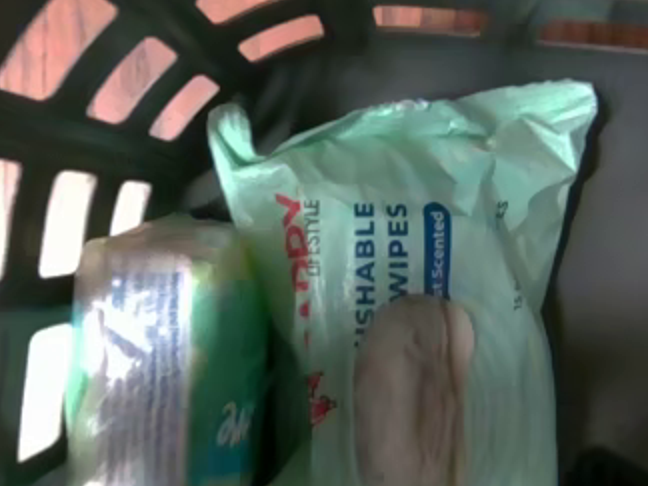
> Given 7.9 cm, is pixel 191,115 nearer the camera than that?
No
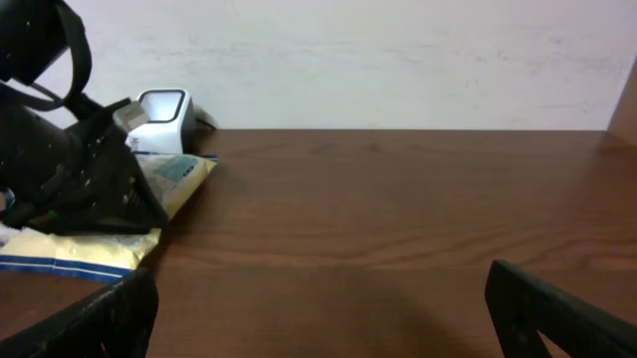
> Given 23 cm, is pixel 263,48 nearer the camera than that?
No
